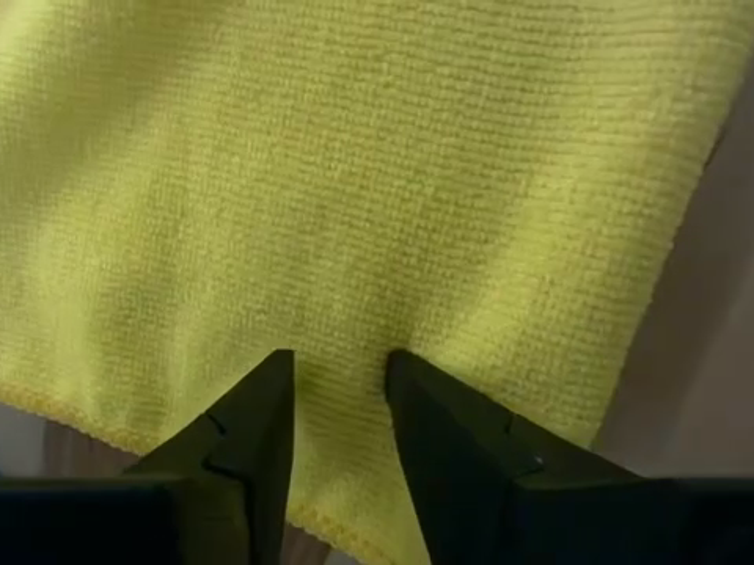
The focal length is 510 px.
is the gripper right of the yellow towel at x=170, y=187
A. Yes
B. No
A
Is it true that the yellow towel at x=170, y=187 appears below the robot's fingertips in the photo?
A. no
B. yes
A
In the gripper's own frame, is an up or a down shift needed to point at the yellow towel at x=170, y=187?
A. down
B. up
B
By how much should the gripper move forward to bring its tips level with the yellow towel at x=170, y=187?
0.7 in
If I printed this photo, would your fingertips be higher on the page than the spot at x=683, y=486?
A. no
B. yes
B
